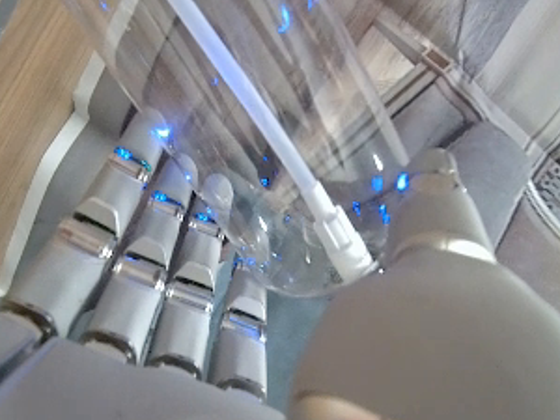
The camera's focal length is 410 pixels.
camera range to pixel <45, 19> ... 0.288 m
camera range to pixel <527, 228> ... 0.443 m
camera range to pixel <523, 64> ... 0.412 m
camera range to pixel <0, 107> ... 0.288 m
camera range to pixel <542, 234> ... 0.447 m
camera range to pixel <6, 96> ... 0.288 m
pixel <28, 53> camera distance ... 0.290 m
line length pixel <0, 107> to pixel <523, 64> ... 0.434 m
